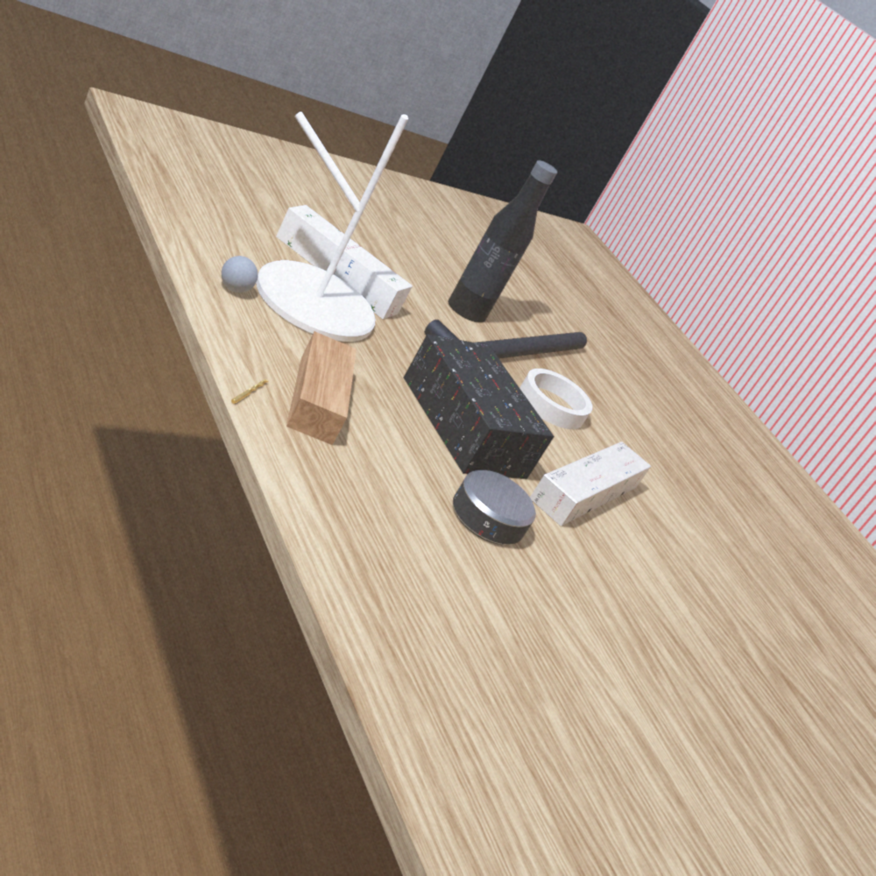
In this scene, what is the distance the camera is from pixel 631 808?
1.005 meters

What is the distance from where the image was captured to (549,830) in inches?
37.03

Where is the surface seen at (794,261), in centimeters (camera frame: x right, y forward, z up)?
(54.6, 182.1, 27.1)

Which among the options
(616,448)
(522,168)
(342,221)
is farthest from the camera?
(522,168)

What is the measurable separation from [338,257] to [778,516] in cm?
68.3

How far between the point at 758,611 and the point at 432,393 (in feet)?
1.482

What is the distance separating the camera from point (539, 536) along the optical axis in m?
1.278

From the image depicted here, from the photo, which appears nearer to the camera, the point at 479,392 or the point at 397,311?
the point at 479,392

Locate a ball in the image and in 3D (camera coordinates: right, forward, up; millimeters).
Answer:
[239, 274], at (-228, 1366, 188)

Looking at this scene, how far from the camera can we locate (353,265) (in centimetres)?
151.5

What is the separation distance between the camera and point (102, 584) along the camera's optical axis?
7.298 ft

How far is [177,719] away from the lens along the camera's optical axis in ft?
6.740

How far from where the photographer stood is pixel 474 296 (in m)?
1.616

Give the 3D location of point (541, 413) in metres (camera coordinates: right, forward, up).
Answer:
(0.131, 1.500, 0.030)

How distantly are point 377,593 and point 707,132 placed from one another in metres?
1.238

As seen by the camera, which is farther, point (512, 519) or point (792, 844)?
point (512, 519)

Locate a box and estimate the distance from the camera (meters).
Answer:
[476, 407], 1.298 meters

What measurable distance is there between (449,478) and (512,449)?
0.264 ft

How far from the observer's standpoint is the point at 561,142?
325.4 cm
